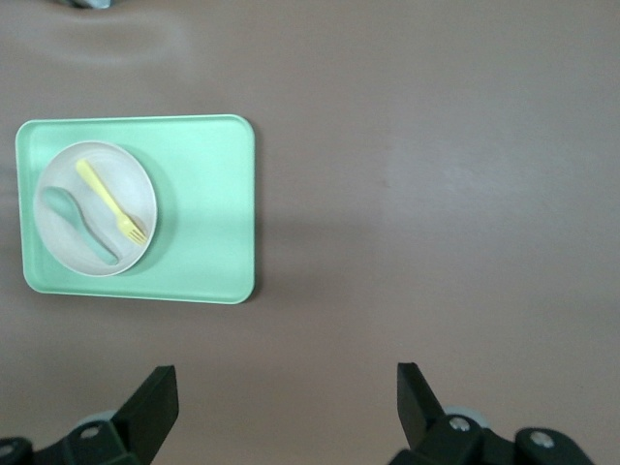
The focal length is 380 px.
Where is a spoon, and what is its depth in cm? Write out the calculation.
Pixel: (59, 199)
Edges: (47, 187), (117, 259)
Span in pixels = sqrt((117 - 47)^2 + (259 - 187)^2) = 100 px
Physical span ≈ 14.7 cm
Depth = focal length * physical span / span in pixels = 380 * 14.7 / 100 = 55.9 cm
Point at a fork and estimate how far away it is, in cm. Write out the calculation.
Pixel: (126, 225)
Edges: (77, 161), (142, 244)
Span in pixels = sqrt((142 - 77)^2 + (244 - 161)^2) = 105 px
Physical span ≈ 15.5 cm
Depth = focal length * physical span / span in pixels = 380 * 15.5 / 105 = 56.1 cm
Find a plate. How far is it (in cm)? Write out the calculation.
Pixel: (119, 170)
Edges: (95, 140), (95, 275)
Span in pixels = 275 - 140 = 135 px
Physical span ≈ 19.8 cm
Depth = focal length * physical span / span in pixels = 380 * 19.8 / 135 = 55.7 cm
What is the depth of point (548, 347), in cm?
47.9
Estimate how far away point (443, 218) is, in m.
0.488
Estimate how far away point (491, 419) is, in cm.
49.8
